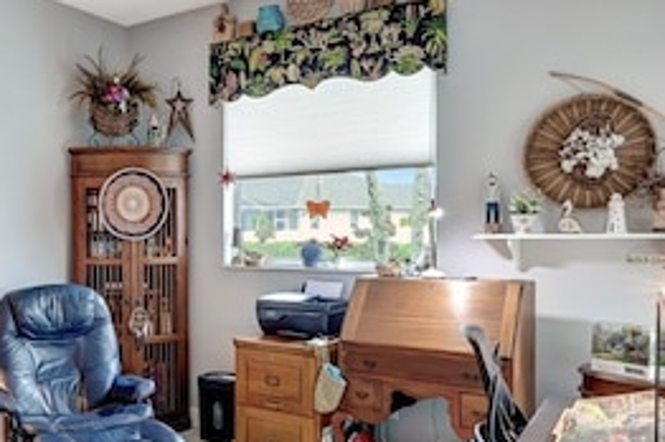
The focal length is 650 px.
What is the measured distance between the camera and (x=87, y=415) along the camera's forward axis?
2962 mm

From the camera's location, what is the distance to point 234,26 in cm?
416

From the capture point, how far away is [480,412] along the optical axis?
3.12 metres

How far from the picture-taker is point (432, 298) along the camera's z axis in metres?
3.39

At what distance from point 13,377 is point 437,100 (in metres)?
2.63

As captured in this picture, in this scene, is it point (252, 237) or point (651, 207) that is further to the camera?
point (252, 237)

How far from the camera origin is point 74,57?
4058 mm

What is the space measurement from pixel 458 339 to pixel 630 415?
1.17 m

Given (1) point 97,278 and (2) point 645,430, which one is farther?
(1) point 97,278

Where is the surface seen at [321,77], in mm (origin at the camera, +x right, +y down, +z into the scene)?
(-114, -825, 3933)

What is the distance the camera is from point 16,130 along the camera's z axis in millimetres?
3623

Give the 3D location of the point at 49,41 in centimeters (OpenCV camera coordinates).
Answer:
(-178, -114, 386)

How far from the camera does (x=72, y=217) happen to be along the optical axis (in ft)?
13.1

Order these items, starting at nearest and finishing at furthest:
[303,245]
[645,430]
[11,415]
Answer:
[645,430], [11,415], [303,245]

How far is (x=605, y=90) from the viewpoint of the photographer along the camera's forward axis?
3.47 m

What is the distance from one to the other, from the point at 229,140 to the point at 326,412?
186 centimetres

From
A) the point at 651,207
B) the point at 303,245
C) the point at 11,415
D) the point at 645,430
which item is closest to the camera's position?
the point at 645,430

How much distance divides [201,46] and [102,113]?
78 cm

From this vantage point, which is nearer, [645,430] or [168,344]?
[645,430]

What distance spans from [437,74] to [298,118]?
84 centimetres

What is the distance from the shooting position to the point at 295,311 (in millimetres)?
3607

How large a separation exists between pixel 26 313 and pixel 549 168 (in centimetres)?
265

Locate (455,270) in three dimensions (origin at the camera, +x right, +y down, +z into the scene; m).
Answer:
(0.58, 0.26, 3.70)
